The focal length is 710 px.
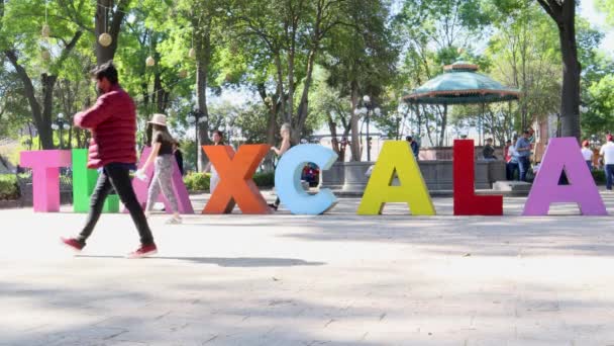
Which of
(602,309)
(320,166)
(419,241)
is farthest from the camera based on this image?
(320,166)

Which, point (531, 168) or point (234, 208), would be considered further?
point (531, 168)

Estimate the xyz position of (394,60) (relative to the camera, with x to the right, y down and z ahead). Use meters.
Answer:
(3.02, -3.90, 24.70)

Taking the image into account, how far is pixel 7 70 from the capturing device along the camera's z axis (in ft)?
140

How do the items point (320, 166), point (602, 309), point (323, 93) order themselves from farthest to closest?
point (323, 93) → point (320, 166) → point (602, 309)

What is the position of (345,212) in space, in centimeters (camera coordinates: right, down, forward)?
(72, 74, 1318)

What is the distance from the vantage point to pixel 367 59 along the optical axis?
80.5ft

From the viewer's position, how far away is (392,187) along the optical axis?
12.0 m

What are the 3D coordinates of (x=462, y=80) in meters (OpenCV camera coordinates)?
(5.19, -3.09, 23.88)

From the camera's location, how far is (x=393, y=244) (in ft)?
25.3

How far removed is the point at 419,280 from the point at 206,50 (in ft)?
66.9

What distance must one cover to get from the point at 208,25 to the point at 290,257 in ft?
59.9

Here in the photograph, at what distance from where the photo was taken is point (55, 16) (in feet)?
78.2

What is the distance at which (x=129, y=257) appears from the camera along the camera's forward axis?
6691 millimetres

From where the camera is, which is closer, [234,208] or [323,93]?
[234,208]

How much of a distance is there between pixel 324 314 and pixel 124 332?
114cm

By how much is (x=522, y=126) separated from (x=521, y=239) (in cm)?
3748

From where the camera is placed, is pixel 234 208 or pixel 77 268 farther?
pixel 234 208

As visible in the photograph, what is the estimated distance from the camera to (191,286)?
5.12 meters

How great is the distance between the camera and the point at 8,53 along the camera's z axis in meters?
29.7

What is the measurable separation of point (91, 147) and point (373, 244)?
3093mm

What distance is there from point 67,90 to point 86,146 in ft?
28.5

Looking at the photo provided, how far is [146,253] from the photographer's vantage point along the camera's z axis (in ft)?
21.8
